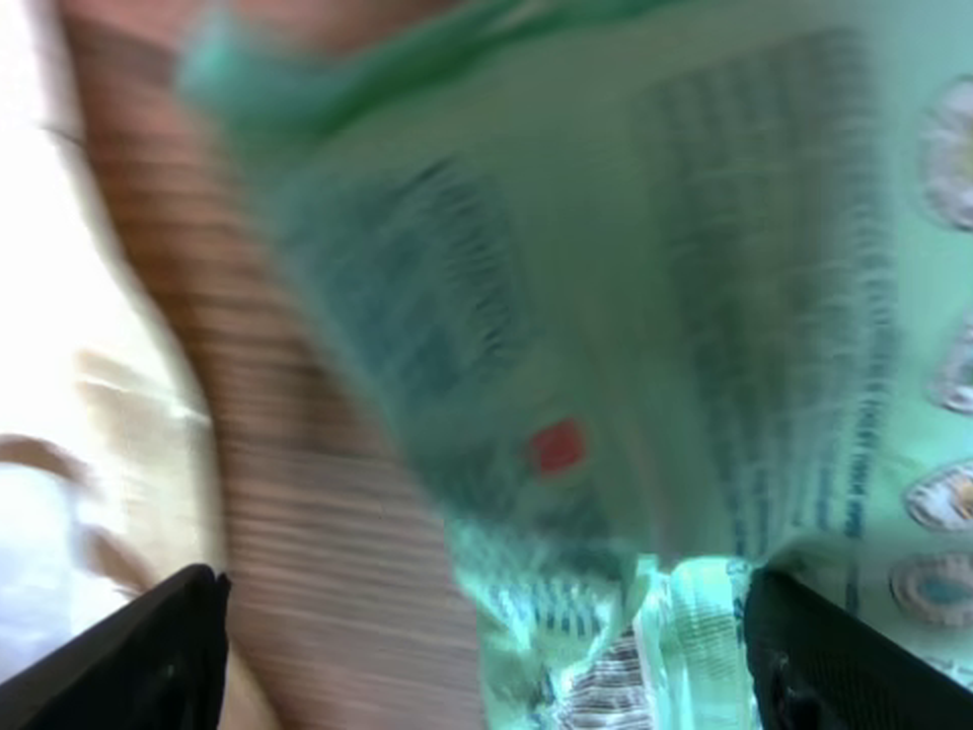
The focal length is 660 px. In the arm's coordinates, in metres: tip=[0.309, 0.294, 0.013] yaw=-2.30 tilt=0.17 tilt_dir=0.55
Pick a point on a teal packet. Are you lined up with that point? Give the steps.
Teal packet: pixel (627, 211)
Where the gripper would land: (514, 549)
Offset right in the image ~ 0.014 m
Offset up in the image ~ 0.053 m
Image right, in the arm's axes = (cos(yaw), sin(yaw)) = (cos(-2.30), sin(-2.30)) = (-0.666, -0.746)
Image up, in the arm's axes = (-sin(yaw), cos(yaw)) = (0.746, -0.666)
Move = offset right * image right + offset up * image up = 0.014 * (-0.666, -0.746) + 0.053 * (0.746, -0.666) = (0.030, -0.046) m
Target = tip + move = (0.309, 0.294) + (0.030, -0.046) = (0.339, 0.248) m
Length of the move = sqrt(0.030**2 + (-0.046)**2) = 0.055 m
Lined up (within 0.02 m)? 0.055 >= 0.02, so no
